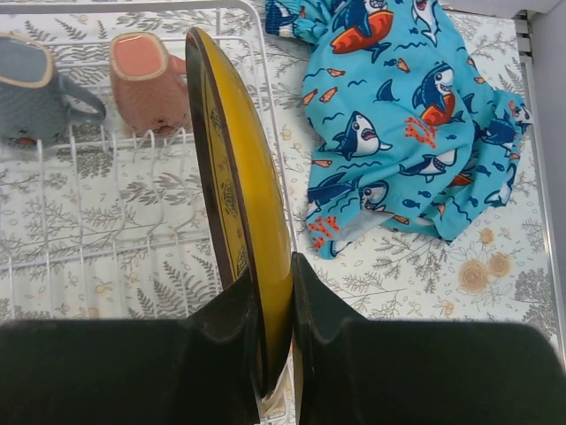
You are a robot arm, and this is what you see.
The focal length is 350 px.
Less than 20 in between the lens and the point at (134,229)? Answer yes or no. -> Yes
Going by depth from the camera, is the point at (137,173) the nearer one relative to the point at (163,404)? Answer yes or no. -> No
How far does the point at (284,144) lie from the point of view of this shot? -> ~15.9 in
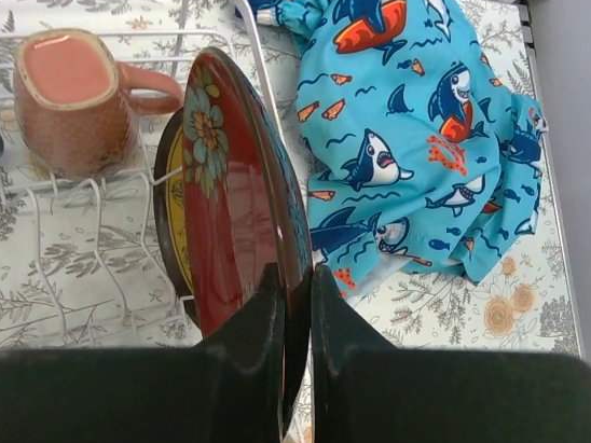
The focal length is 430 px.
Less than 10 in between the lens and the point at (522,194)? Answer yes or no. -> No
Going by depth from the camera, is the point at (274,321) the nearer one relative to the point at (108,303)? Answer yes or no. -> Yes
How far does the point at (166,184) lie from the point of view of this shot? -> ~11.2 in
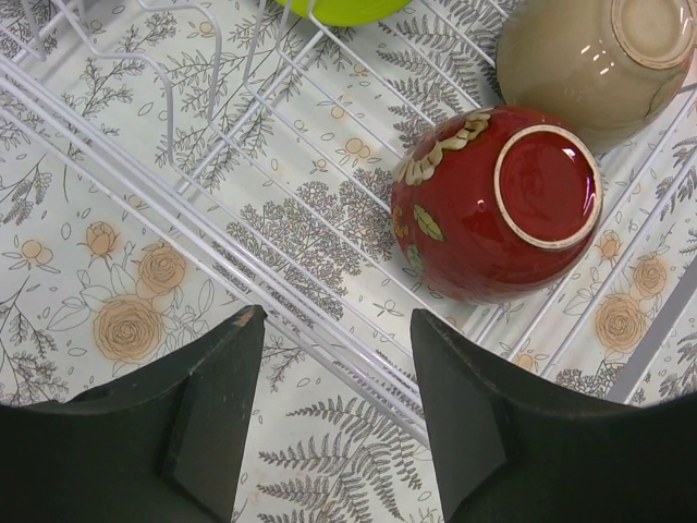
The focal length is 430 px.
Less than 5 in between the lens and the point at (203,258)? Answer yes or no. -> No
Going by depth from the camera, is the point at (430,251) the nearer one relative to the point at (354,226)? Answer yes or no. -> Yes
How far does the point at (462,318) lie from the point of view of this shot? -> ~11.1 in
